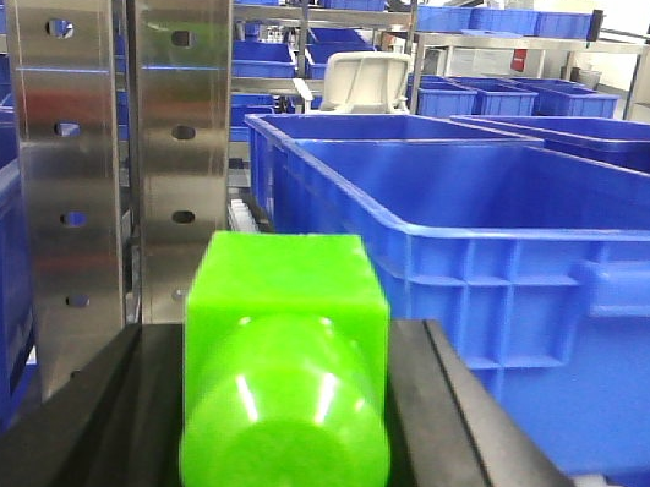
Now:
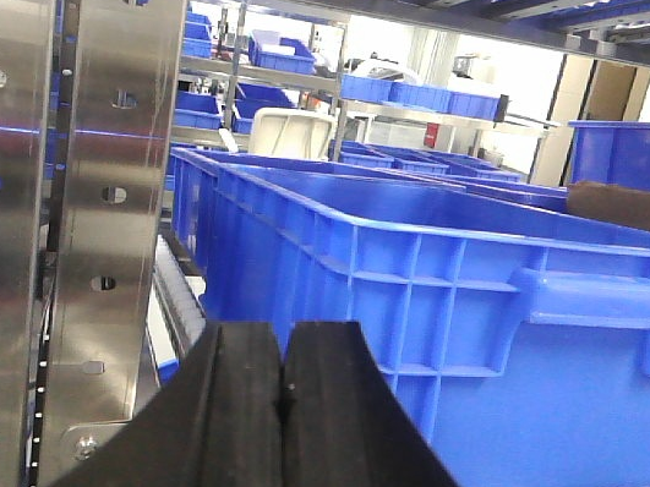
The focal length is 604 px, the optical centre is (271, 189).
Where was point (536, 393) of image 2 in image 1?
[602, 378]
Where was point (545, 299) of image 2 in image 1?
[606, 292]
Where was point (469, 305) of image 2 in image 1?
[529, 299]
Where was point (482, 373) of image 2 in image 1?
[545, 364]
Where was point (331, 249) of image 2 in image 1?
[389, 250]
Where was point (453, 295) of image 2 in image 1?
[511, 293]
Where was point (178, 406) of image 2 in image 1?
on the gripper
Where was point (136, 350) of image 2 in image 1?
hidden
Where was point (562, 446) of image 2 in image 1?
[630, 424]
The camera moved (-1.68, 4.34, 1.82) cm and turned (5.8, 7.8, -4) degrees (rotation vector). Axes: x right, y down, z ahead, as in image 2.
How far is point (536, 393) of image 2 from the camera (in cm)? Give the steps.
Same point in image 1: (602, 378)
Lens distortion: small
Corrected for the turn = (602, 378) rotated by (-5.8, -7.8, 4) degrees = (497, 453)
Disparity in y = 453 − 393 = 60 px
Pixels from centre = 453 − 189 = 264 px
Depth = (focal length × move down − pixels from centre × move ahead) ÷ disparity = (604 × 4.34 − 264 × 1.82) ÷ 60 = (2621.36 − 480.48) ÷ 60 = 2140.88 ÷ 60 = 35.7 cm
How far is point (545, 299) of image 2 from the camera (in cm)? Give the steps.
Same point in image 1: (606, 292)
Lens distortion: small
Corrected for the turn = (606, 292) rotated by (-5.8, -7.8, 4) degrees = (502, 367)
Disparity in y = 367 − 299 = 68 px
Pixels from centre = 367 − 189 = 178 px
Depth = (focal length × move down − pixels from centre × move ahead) ÷ disparity = (604 × 4.34 − 178 × 1.82) ÷ 68 = (2621.36 − 323.96) ÷ 68 = 2297.4 ÷ 68 = 33.8 cm
